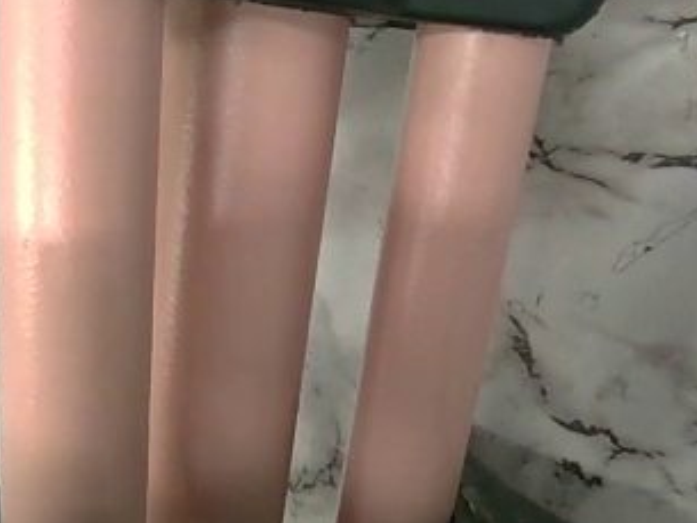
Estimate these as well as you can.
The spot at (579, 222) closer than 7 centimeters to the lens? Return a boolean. false
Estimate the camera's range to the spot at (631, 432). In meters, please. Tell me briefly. From where the picture was taken, the spot at (631, 432) is about 0.129 meters away.
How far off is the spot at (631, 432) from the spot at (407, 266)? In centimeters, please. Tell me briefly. The distance from the spot at (407, 266) to the spot at (631, 432) is 5.8 centimeters.
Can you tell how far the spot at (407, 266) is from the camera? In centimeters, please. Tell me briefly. From where the picture was taken, the spot at (407, 266) is about 8.9 centimeters away.
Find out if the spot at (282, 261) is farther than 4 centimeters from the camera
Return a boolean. true
